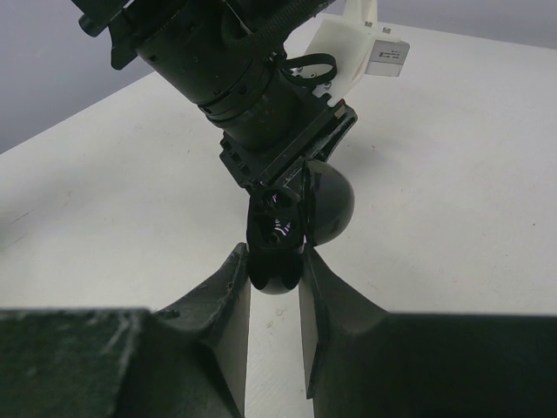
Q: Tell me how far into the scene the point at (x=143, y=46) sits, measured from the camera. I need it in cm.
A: 17.4 centimeters
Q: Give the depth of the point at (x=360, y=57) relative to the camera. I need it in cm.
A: 23.2 centimeters
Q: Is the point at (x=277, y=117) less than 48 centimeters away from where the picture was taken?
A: yes
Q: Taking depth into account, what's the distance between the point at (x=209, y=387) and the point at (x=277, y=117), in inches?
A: 7.6 inches
